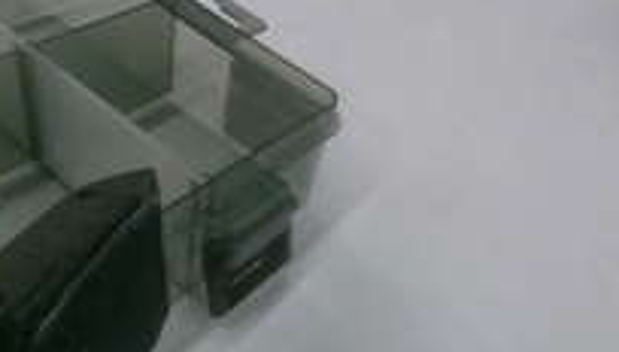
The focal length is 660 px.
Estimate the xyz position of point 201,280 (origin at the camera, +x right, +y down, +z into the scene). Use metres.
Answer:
(-0.026, 0.026, 0.166)

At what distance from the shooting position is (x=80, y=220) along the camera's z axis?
0.271 ft

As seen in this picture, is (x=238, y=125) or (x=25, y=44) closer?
(x=25, y=44)

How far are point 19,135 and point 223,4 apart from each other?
7.1cm

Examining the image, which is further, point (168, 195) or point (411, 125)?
point (411, 125)

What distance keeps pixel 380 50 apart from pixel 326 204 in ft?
0.307

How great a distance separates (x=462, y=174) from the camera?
0.225 metres

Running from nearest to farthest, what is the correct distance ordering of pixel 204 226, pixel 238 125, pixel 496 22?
1. pixel 204 226
2. pixel 238 125
3. pixel 496 22

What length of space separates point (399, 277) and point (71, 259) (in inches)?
5.01

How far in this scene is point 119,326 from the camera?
82 mm

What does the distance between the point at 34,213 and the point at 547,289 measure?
0.148m

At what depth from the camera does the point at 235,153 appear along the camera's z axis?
210 millimetres

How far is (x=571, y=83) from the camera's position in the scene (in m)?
0.280

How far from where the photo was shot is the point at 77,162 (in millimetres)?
178

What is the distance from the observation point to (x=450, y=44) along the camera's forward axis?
0.930 feet

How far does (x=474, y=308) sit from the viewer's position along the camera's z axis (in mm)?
185

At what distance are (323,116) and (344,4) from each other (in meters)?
0.136

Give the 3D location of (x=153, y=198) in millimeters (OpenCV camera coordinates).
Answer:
(-21, 3, 92)

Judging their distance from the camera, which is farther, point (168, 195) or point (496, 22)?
point (496, 22)

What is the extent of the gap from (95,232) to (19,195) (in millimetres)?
118

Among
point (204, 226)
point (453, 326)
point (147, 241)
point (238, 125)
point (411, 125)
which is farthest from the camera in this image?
point (411, 125)

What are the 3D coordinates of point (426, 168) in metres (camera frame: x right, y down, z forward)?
(0.040, -0.003, 0.223)

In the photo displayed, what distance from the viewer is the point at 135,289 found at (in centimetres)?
8.6
